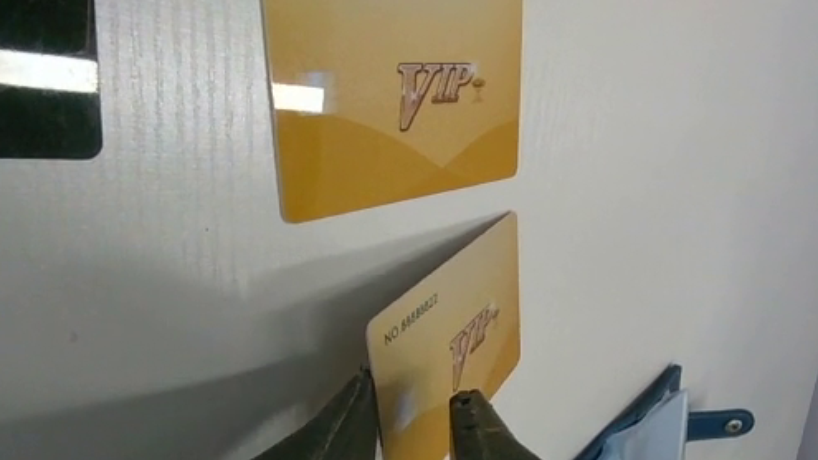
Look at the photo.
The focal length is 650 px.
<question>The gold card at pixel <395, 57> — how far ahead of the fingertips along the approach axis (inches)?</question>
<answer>2.4</answer>
